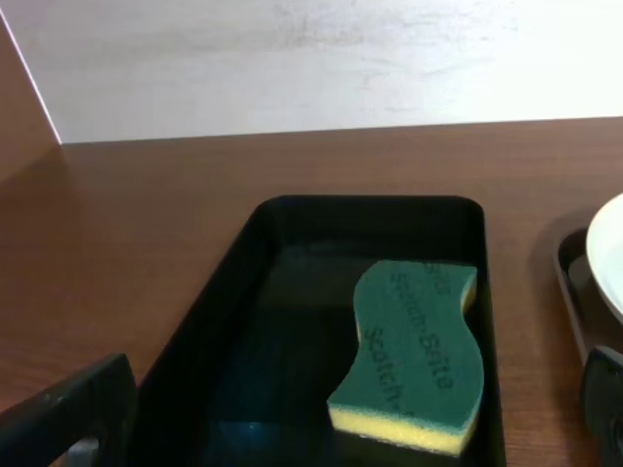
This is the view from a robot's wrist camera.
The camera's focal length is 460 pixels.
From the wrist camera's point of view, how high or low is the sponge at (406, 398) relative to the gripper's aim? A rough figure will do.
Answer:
down: 11 centimetres
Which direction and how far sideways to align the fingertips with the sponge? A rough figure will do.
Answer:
right: 2 centimetres
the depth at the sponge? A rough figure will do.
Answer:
22 centimetres
